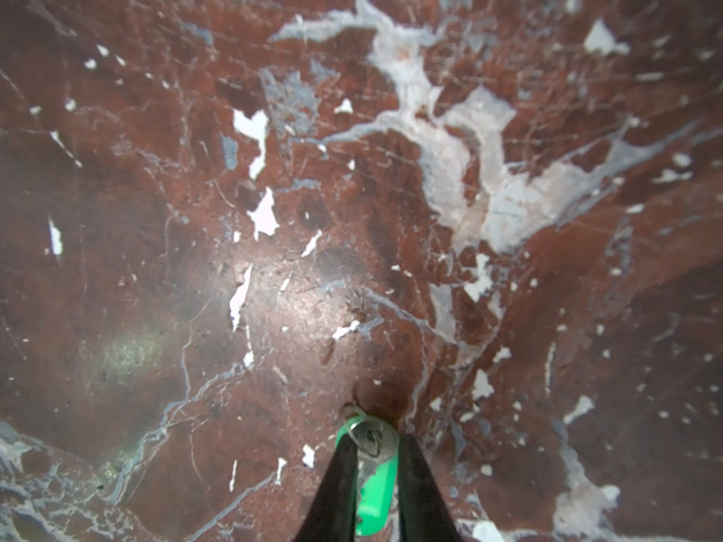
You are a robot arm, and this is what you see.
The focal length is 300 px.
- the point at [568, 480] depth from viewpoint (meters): 0.093
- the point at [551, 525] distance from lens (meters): 0.098
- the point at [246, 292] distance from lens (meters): 0.103
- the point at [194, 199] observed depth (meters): 0.099
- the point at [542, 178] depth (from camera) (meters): 0.076
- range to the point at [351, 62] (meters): 0.080
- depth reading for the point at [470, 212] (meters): 0.082
